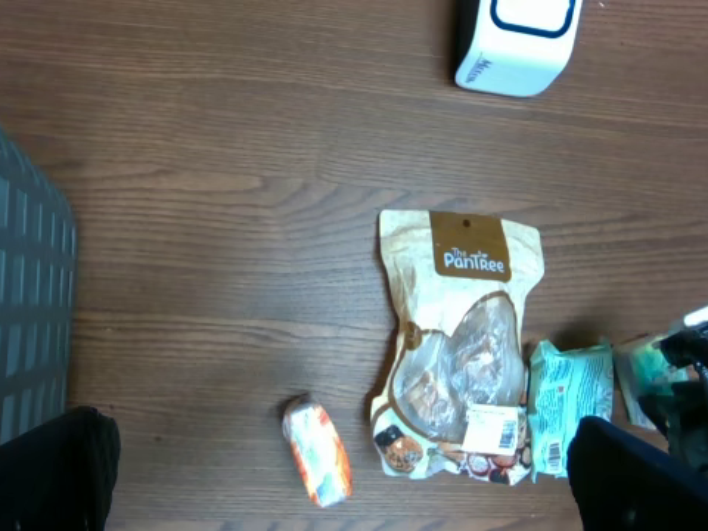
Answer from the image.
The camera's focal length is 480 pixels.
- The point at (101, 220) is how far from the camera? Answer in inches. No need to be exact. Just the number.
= 15
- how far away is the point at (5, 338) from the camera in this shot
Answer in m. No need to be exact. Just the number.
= 0.23
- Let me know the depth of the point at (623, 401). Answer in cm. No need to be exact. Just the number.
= 45
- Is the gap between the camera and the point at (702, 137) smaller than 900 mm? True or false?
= True
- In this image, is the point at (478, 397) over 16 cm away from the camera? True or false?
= True
